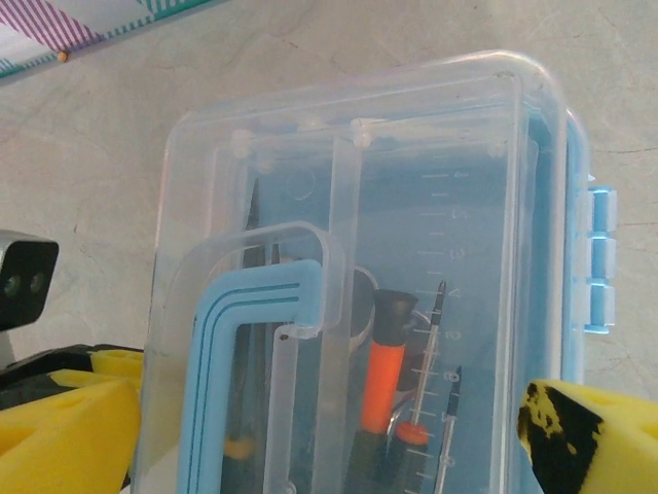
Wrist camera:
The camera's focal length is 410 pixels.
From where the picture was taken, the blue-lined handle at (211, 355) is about 5 inches away.
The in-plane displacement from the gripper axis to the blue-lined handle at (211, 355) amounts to 2 inches to the left and 1 inch down.
